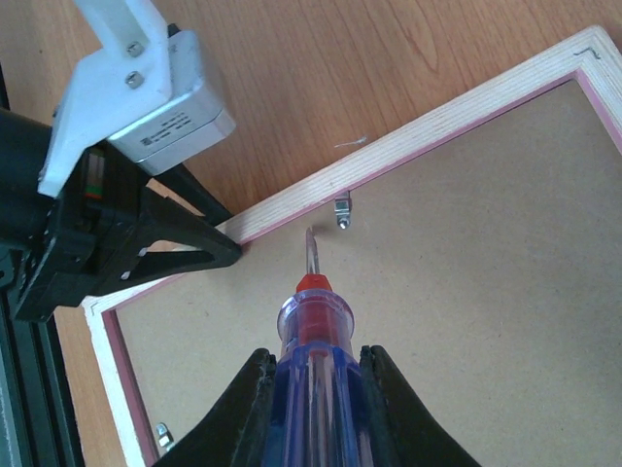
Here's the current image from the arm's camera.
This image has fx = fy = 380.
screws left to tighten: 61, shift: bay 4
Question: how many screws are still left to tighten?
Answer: there are 61 screws left to tighten.

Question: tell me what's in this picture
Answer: a screwdriver with a see-through blue and red handle is held over a pale wooden frame with a brown backing board, while a black gripper with a white camera mount reaches in from the left over a wood-grain table.

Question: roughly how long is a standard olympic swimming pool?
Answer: an olympic swimming pool is 50 metres long.

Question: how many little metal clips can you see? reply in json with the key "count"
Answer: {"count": 2}

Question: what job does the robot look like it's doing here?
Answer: it seems to be using a screwdriver to work on the back of a wooden frame.

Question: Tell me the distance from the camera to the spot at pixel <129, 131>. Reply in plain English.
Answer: 13.1 centimeters.

